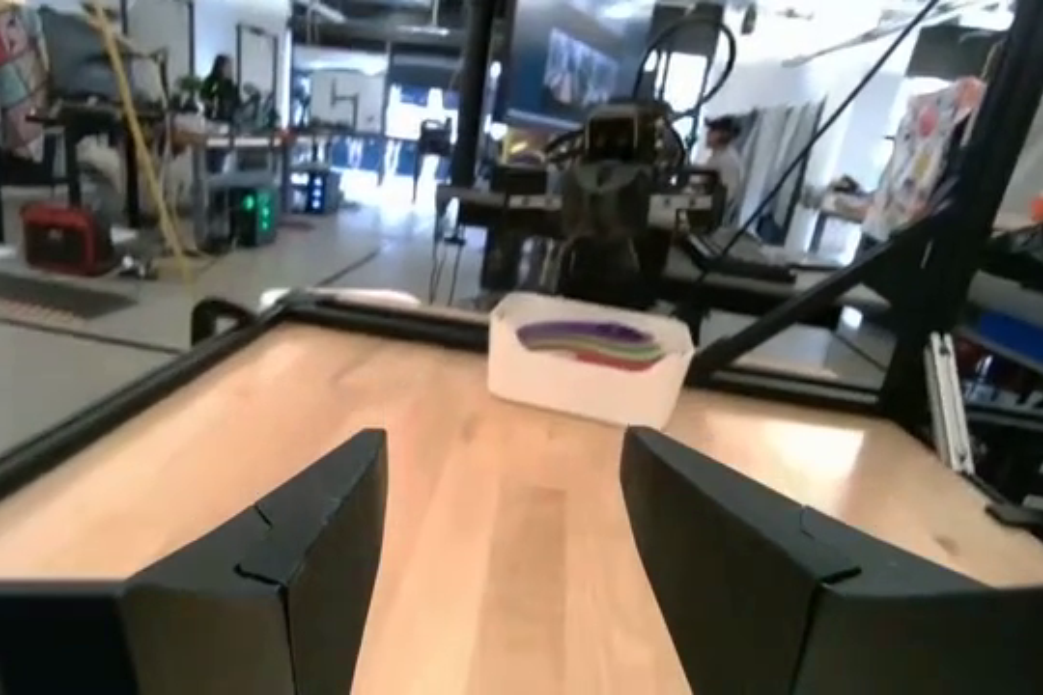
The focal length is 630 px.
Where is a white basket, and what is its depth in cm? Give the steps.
Pixel: (586, 383)
Opposite edges: (490, 343), (684, 378)
Size in pixels = sqrt((684 - 490)^2 + (378 - 343)^2) = 197 px
Physical size ≈ 18.2 cm
Distance = focal length * physical size / size in pixels = 630 * 18.2 / 197 = 58.2 cm
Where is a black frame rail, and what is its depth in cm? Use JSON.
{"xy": [56, 454], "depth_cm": 42.6}
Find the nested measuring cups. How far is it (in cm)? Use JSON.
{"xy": [601, 342], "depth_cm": 61.7}
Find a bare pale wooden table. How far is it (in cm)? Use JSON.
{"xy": [404, 387], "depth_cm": 63.0}
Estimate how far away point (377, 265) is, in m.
4.332
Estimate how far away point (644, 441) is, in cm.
9.7
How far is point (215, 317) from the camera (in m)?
0.711
